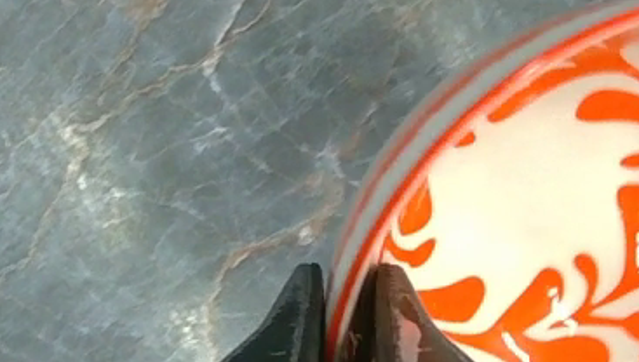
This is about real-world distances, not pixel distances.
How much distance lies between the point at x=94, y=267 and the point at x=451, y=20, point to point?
14.6cm

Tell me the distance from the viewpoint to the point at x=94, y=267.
25.5cm

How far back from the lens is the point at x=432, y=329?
10.8cm

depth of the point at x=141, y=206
25.4cm

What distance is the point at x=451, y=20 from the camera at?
25.5cm

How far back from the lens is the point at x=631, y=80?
15.0cm

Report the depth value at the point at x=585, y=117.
15.3cm

